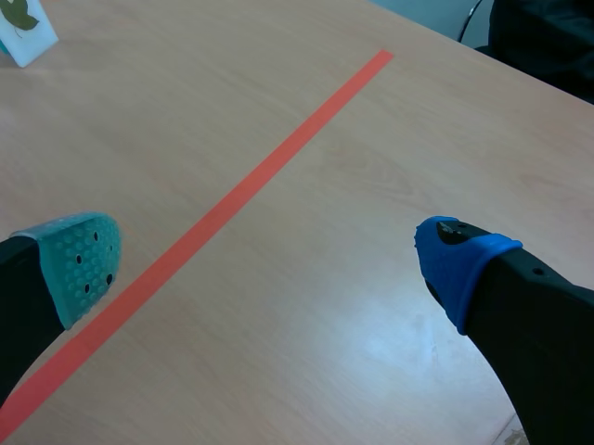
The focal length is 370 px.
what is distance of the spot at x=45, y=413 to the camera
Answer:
roughly 23.9 cm
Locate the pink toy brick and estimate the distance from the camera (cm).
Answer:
pink toy brick not visible
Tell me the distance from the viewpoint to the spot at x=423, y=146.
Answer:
roughly 40.3 cm
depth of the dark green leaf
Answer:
roughly 37.7 cm
